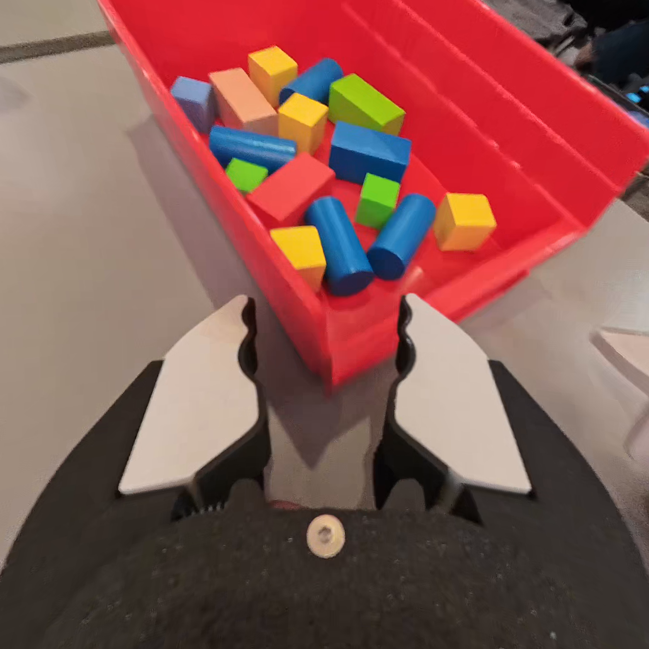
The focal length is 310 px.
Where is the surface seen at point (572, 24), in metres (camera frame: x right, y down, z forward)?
(1.185, -1.436, 1.432)

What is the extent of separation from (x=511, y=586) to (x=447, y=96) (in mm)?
295

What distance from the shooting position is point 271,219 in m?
0.198

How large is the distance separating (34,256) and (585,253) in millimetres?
413

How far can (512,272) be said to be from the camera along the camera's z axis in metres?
0.173

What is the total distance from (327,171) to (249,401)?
190mm

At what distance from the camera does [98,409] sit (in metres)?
0.170

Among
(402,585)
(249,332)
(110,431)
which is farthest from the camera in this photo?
(249,332)

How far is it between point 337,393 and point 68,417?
14.3 centimetres

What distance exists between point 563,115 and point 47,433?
0.339 m

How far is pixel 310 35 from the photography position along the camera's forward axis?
28.1 cm

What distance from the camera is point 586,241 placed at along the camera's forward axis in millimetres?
268

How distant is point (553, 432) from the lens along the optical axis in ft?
0.226

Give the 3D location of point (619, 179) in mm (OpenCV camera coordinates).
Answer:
(170, -84, 174)

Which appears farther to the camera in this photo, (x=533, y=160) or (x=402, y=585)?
(x=533, y=160)

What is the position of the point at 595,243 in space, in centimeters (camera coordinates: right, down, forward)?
(24.0, -7.3, 26.9)

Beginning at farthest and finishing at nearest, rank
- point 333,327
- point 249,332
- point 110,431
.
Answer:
1. point 333,327
2. point 249,332
3. point 110,431

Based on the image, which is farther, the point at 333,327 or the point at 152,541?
the point at 333,327

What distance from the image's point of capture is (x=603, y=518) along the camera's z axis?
54 millimetres

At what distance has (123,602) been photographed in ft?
0.143

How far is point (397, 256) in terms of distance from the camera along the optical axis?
0.197m

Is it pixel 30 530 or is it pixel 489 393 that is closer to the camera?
pixel 30 530

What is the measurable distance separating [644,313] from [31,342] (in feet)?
1.396
